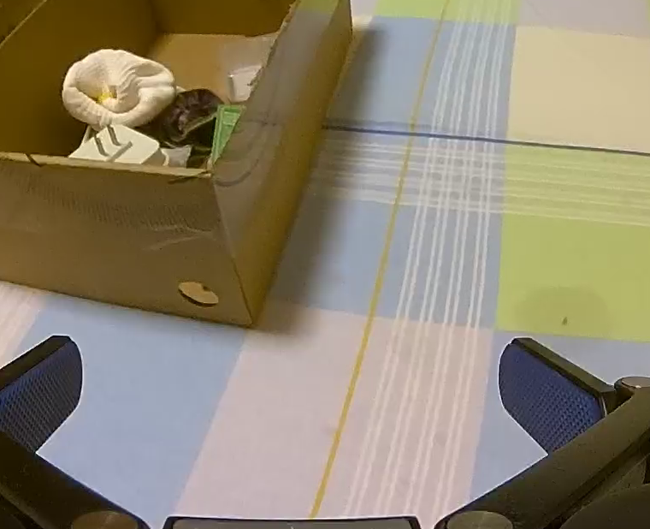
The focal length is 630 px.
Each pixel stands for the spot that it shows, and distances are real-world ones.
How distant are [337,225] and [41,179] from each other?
20.1 centimetres

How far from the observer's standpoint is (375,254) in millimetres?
416

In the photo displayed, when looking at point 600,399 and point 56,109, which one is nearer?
point 600,399

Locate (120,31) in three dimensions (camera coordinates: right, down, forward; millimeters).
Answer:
(-191, -215, 547)

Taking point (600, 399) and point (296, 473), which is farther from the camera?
point (296, 473)

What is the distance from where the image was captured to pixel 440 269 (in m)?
0.404

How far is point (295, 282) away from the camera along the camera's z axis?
0.408 m

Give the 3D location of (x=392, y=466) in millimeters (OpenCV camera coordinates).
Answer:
(35, 106, 322)

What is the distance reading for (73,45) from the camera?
482mm

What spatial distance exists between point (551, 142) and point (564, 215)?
0.075 meters

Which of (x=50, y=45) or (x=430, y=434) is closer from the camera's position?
(x=430, y=434)

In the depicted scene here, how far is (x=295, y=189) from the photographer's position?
43.7cm

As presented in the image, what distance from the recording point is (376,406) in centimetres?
34.7

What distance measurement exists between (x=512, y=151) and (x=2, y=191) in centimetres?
35.8

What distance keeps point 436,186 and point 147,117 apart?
0.222 m

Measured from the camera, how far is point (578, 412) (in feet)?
0.328

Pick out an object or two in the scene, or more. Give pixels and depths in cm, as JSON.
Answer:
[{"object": "tablecloth", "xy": [550, 214], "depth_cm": 42.3}]

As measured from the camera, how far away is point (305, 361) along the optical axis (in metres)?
0.368
